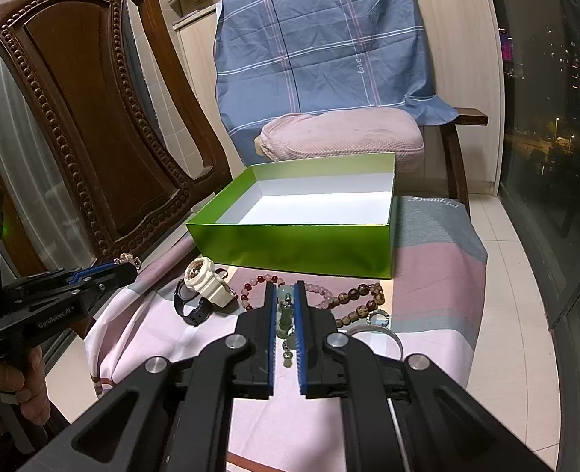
1. What's the distance from my viewpoint to pixel <220, 98>? Tell me briefly.
Roughly 1.019 meters from the viewpoint.
2. Find which of pixel <118, 339> and pixel <502, 224> lies farther from the camera. Answer in a sentence.
My answer is pixel <502, 224>.
3. Quick one: depth of pixel <252, 7>? Tell me briefly.
Roughly 0.827 meters.
4. Figure out whether pixel <364, 63> or pixel <379, 343> is nearer the camera. Tell me briefly.
Pixel <379, 343>.
5. What depth would a depth sensor at the camera report for pixel <319, 70>? Tell me briefly.
Looks like 0.928 meters.
6. Give the 3D distance separating pixel <502, 224> and pixel <364, 63>. Answer in a sentence.
I get 0.889 meters.
